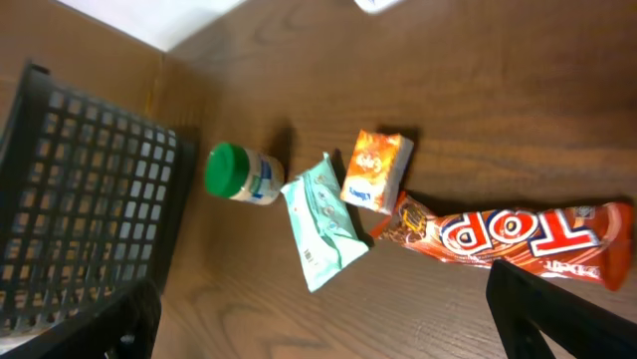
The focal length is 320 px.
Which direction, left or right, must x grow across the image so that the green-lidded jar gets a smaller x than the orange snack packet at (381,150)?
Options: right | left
right

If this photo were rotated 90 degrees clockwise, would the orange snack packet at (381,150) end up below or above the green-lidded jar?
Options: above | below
below

